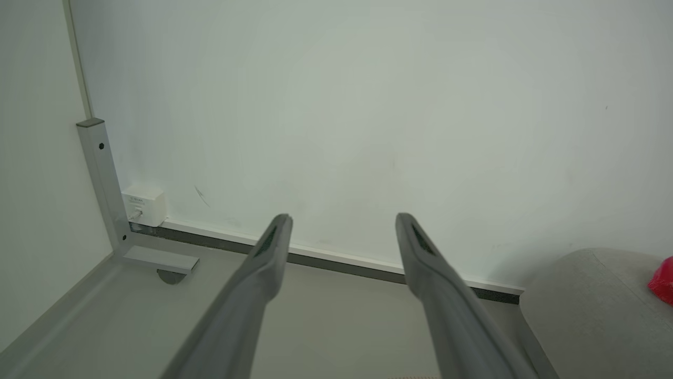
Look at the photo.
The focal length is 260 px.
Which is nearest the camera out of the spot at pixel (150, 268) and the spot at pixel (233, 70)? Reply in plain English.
Checking the spot at pixel (150, 268) against the spot at pixel (233, 70), the one with less depth is the spot at pixel (233, 70).

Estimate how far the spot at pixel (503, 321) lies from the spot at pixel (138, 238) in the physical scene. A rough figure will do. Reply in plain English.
The 3D distance between the spot at pixel (138, 238) and the spot at pixel (503, 321) comes to 42 inches.

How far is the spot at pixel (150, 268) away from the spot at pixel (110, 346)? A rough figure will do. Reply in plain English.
The Euclidean distance from the spot at pixel (150, 268) to the spot at pixel (110, 346) measures 8 inches.

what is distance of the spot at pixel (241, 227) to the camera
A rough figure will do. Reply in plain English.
The depth of the spot at pixel (241, 227) is 28 inches.

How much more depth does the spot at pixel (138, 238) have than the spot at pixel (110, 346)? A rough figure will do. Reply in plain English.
Seen from the camera, the spot at pixel (138, 238) lies further off than the spot at pixel (110, 346) by about 8 inches.

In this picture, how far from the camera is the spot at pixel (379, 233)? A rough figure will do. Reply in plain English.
By my estimate, the spot at pixel (379, 233) is 28 inches from the camera.

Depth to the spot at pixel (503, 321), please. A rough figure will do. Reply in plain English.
The camera sees the spot at pixel (503, 321) at a depth of 29 inches.

